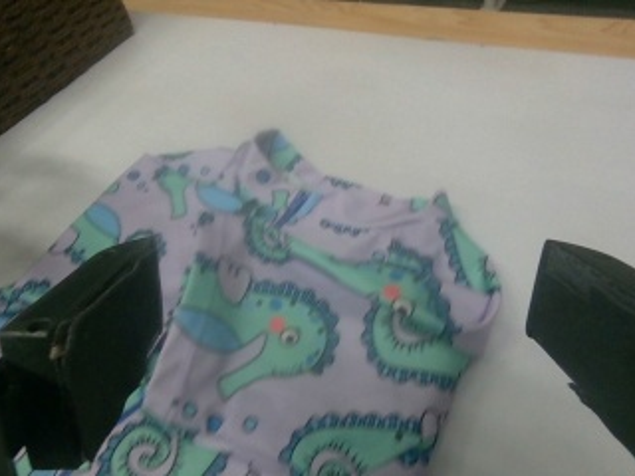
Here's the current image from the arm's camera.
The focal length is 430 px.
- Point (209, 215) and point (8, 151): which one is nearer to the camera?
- point (209, 215)
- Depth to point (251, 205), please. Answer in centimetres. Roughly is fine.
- 27 centimeters
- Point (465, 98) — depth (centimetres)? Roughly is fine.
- 31 centimeters
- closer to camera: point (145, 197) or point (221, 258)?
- point (221, 258)
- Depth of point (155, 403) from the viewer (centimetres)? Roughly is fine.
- 19 centimeters
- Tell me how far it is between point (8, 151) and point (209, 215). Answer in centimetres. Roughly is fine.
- 23 centimeters
